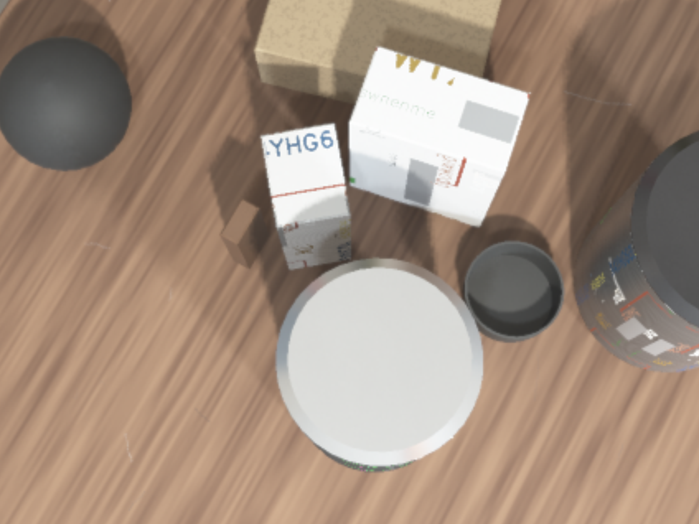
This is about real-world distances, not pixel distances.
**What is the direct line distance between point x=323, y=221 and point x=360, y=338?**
0.068 m

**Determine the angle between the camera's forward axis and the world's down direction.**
12°

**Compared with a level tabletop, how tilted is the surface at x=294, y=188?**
0°

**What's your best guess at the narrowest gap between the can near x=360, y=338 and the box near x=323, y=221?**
0.025 m

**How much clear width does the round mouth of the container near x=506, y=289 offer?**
0.039 m

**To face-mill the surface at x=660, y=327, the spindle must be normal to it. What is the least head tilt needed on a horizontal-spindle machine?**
0°

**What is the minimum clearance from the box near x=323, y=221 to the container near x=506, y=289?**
0.049 m

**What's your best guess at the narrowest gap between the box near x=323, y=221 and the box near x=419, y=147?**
0.005 m

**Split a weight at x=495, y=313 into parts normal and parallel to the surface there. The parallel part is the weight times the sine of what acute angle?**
0°

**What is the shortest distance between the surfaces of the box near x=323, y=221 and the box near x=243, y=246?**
0.006 m

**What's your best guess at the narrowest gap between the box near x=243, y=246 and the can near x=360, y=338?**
0.042 m

